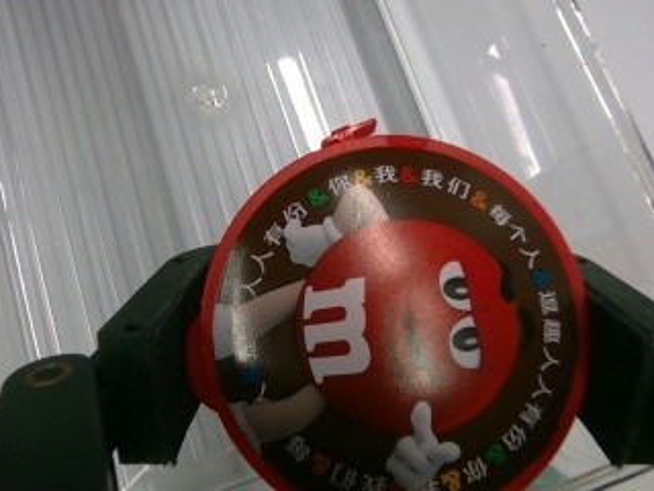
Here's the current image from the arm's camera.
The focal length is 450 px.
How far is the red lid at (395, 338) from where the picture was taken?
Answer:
6.0 centimetres
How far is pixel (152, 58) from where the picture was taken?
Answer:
16.4 centimetres
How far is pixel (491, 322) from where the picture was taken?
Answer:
6.2 centimetres
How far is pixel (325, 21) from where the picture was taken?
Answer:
17.1 centimetres
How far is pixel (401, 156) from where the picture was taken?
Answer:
6.5 centimetres
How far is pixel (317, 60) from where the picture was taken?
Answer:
16.8 centimetres
